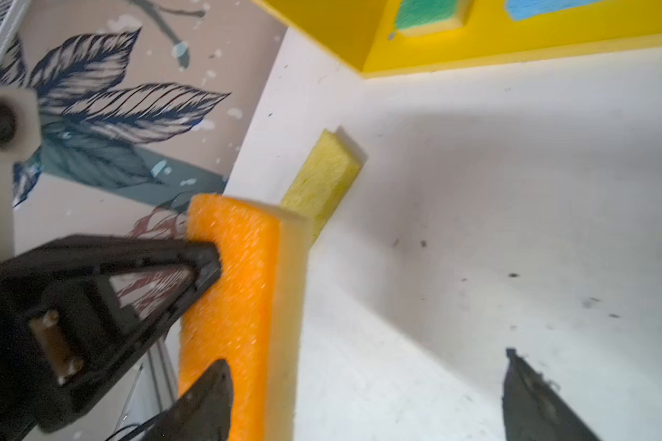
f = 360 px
versus the small yellow sponge at [329, 172], the orange sponge at [241, 325] in camera depth: closer
To line the small yellow sponge at [329, 172] up with the gripper, the robot's other arm would have to move it in this image to the right.
For the small yellow sponge at [329, 172] versus the orange sponge at [241, 325] in the camera frame, the vertical direction is up.
Side of the gripper the orange sponge at [241, 325] is on (as seen in the image): left
